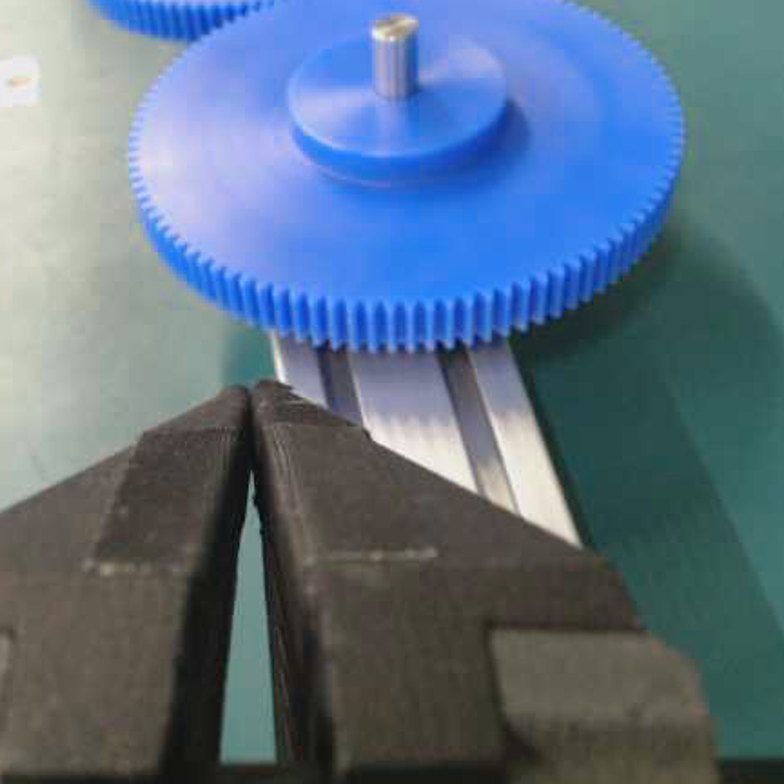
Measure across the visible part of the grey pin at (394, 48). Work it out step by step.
Physical span: about 2.2 cm
Endpoints: (394, 15), (394, 100)
Span in the image = 100 - 15 = 85 px
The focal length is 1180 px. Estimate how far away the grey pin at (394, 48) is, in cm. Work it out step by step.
Depth = focal length * physical span / span in the image = 1180 * 2.2 / 85 = 30.5 cm
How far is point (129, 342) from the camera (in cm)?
35.4
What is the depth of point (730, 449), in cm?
30.4
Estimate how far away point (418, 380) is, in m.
0.316
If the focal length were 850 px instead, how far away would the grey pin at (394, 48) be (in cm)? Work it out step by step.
Depth = focal length * physical span / span in the image = 850 * 2.2 / 85 = 22.0 cm
